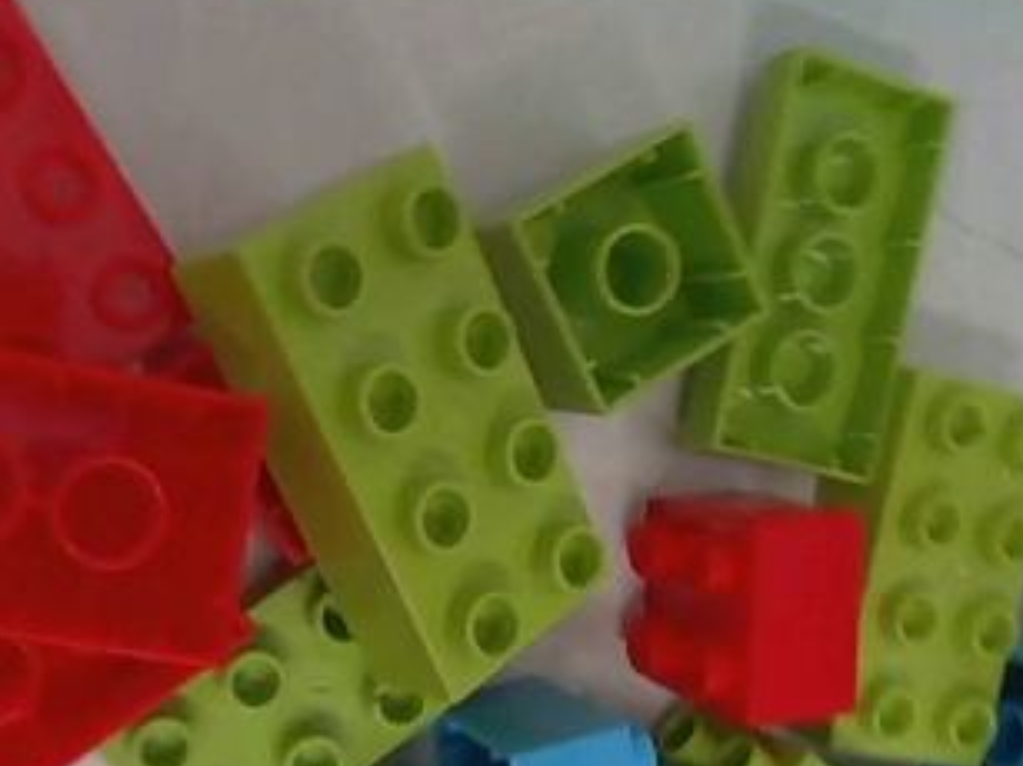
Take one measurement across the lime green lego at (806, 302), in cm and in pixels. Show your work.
Real size ≈ 6.3 cm
Edges: (772, 457), (859, 71)
Size in pixels = sqrt((859 - 772)^2 + (457 - 71)^2) = 396 px
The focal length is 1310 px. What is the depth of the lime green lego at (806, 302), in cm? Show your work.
Distance from the camera = focal length * real size / size in pixels = 1310 * 6.3 / 396 = 20.8 cm
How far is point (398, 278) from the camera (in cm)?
15.8
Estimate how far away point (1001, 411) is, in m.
0.215
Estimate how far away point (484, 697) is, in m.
0.208
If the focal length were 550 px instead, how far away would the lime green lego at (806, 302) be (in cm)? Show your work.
Distance from the camera = focal length * real size / size in pixels = 550 * 6.3 / 396 = 8.8 cm
